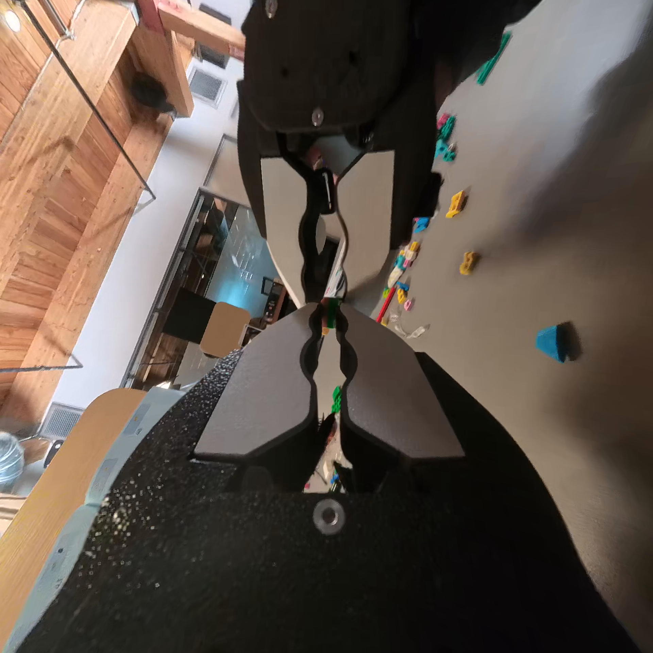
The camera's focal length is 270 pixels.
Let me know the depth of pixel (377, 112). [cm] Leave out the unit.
10.8
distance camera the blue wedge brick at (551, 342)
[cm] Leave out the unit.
10.6
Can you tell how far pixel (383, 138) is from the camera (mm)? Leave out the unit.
113
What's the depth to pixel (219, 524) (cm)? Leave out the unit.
4.8
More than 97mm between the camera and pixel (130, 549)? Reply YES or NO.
NO.
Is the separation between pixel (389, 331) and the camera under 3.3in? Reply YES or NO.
NO.
